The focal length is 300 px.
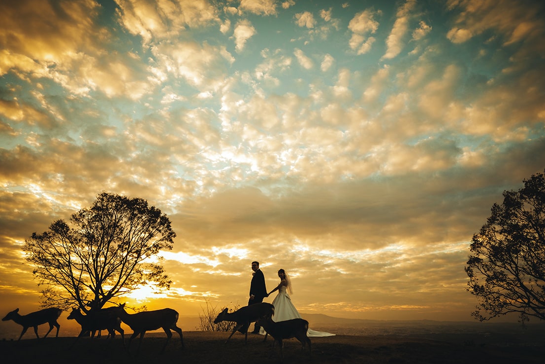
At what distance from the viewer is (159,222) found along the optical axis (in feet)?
88.0

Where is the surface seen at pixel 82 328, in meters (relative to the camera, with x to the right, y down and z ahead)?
(-9.24, 7.15, 14.68)

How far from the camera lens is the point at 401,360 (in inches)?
408

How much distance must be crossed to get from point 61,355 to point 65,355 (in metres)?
0.16

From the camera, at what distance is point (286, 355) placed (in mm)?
11310

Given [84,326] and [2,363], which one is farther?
[84,326]

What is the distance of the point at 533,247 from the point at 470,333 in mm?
57684

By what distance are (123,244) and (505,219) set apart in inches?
1143

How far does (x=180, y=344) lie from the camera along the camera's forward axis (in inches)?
541

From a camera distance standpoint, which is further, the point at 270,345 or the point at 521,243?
the point at 521,243

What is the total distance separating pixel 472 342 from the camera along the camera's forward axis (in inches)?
577

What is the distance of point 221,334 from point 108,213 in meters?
14.9

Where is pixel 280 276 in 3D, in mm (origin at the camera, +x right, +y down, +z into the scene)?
(442, 5234, 16412)

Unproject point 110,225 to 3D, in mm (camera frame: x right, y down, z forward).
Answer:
(-13416, 3610, 25048)

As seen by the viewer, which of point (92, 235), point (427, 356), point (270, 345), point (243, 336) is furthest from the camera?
point (92, 235)

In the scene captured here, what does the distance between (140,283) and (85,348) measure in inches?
500

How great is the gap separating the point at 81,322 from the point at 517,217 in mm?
27226

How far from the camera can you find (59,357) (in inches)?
490

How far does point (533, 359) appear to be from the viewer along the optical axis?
11.2 meters

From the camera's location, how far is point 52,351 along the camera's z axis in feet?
43.4

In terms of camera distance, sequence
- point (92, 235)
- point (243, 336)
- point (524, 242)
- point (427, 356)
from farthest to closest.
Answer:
point (92, 235)
point (524, 242)
point (243, 336)
point (427, 356)

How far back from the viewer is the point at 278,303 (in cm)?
1638

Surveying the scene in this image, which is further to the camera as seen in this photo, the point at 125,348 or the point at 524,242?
the point at 524,242
